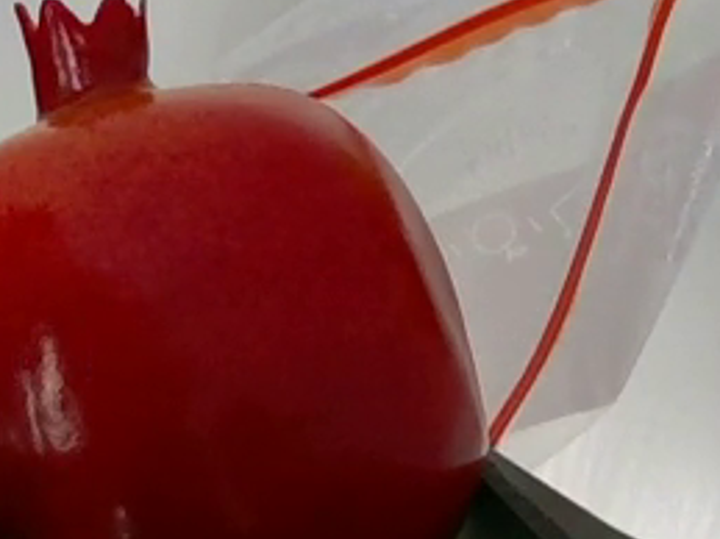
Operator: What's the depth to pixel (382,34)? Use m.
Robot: That's 0.408 m.
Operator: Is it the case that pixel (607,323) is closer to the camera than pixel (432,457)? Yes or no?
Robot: No
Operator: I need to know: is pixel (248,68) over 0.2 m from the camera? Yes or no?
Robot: Yes
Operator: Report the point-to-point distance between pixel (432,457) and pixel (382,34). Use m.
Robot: ~0.310 m
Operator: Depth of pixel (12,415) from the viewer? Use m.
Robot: That's 0.104 m.
